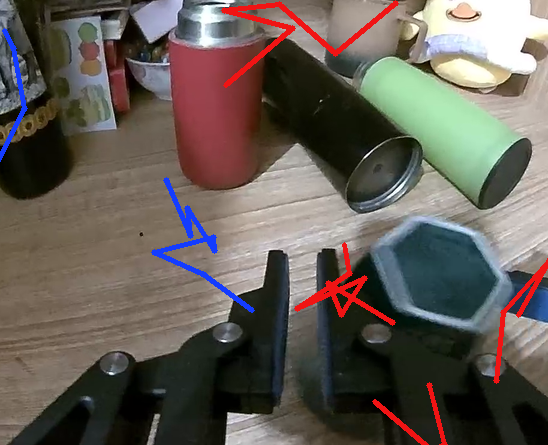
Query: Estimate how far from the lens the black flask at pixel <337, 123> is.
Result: 23.6 cm
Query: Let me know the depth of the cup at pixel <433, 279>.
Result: 10.4 cm
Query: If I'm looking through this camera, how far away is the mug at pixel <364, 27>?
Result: 35.8 cm
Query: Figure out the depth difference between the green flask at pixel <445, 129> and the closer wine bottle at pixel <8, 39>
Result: 9.5 cm
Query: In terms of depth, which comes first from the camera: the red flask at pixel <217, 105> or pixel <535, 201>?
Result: The red flask at pixel <217, 105>
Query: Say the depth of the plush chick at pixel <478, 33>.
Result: 34.7 cm
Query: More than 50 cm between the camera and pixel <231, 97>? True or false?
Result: False
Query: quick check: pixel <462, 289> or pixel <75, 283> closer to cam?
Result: Pixel <462, 289>
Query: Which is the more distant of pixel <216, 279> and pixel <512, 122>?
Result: Pixel <512, 122>
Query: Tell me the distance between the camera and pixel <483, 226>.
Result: 24.6 cm
